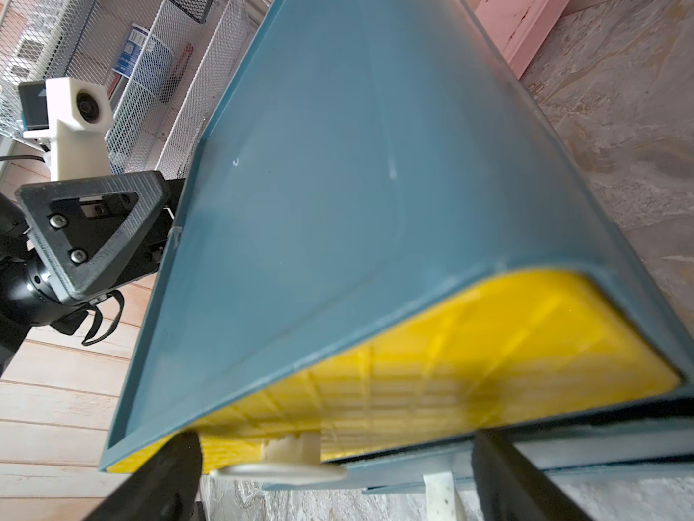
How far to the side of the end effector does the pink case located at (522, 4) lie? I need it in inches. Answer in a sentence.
I need to move sideways to line up with the pink case, and the move is 6.8 inches to the right.
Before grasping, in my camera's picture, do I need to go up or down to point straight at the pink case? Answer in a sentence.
In the wrist camera frame, the gripper points at the pink case by going up.
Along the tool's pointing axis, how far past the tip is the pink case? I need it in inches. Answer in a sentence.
Only counting the approach direction, the pink case is forward of the fingertip plane by 12.6 inches.
